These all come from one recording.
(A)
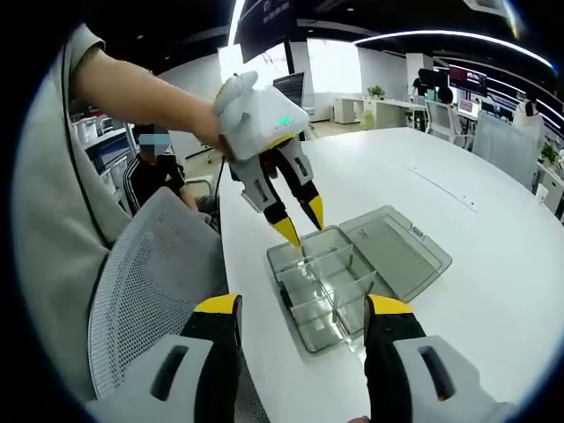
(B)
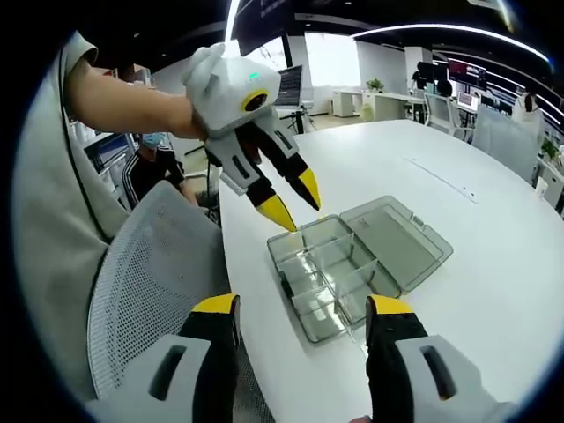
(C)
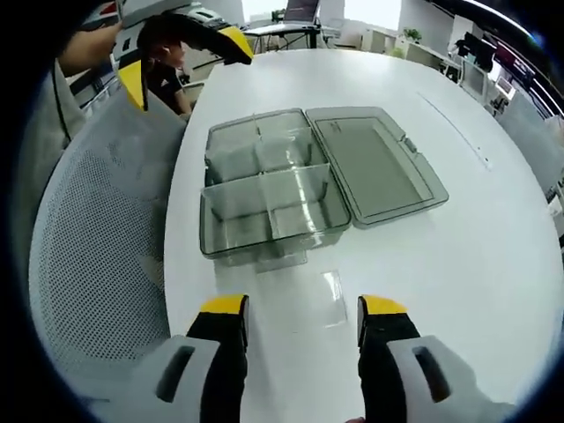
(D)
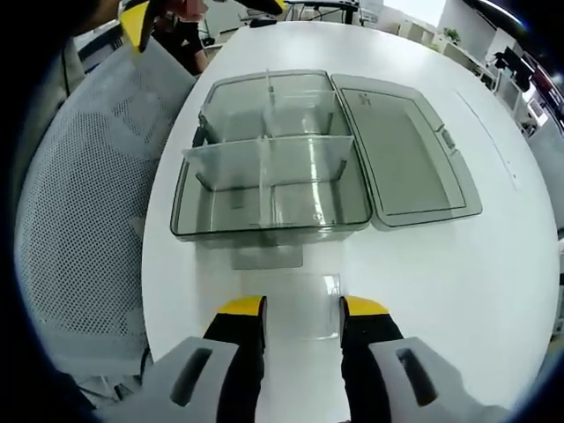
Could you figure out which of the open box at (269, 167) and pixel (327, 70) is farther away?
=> pixel (327, 70)
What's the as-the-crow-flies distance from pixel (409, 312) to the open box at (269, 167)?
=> 0.159 meters
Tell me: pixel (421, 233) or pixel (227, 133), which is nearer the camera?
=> pixel (421, 233)
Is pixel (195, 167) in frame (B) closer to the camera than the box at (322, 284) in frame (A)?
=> no
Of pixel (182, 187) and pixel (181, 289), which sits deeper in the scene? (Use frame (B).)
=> pixel (182, 187)
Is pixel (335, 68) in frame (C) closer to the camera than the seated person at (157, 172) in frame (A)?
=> yes
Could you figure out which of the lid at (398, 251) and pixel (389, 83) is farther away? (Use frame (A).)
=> pixel (389, 83)
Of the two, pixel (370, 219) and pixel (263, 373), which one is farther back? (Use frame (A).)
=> pixel (370, 219)
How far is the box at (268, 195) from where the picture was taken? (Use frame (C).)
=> 0.171 meters
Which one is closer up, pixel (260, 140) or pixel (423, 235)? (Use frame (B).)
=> pixel (260, 140)
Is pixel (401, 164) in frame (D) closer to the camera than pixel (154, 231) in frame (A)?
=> yes
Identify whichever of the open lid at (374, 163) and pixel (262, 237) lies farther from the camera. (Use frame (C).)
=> the open lid at (374, 163)
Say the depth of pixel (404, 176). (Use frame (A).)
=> 0.479 meters
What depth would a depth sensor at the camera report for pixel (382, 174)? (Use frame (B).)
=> 0.455 meters
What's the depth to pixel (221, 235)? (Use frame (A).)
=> 0.385 meters
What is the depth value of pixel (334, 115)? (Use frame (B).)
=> 4.344 meters
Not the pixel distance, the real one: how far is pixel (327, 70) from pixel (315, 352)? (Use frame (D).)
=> 0.348 meters
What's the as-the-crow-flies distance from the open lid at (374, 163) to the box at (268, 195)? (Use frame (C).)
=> 0.134 meters
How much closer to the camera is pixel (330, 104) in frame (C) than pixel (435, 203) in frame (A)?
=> 0.073 meters
